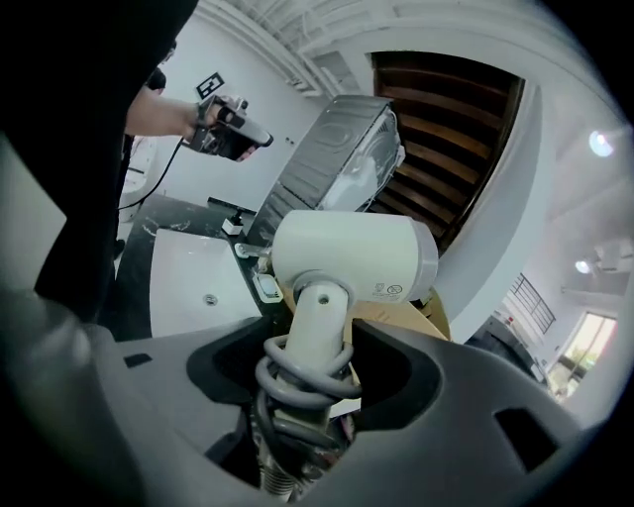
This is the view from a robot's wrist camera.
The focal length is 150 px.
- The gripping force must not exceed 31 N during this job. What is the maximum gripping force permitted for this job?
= The maximum permitted gripping force is 31 N.
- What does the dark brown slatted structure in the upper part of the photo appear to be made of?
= It appears to be made of wood.
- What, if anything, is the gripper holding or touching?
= The gripper is holding a white hair dryer with a grey cord wound around its handle.
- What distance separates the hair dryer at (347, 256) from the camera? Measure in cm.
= 8.7
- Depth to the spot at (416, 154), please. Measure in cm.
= 124.1
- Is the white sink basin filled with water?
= No, the white sink basin is not filled with water.
